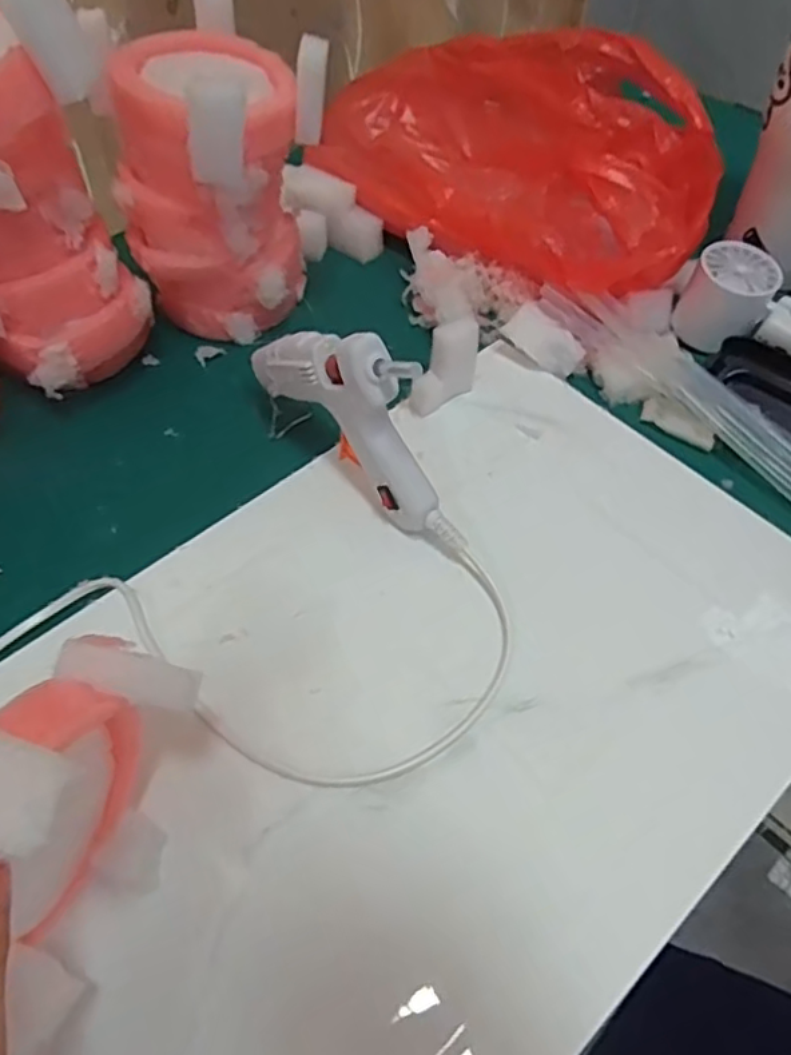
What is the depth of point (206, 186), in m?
0.432
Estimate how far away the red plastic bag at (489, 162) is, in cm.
52.7
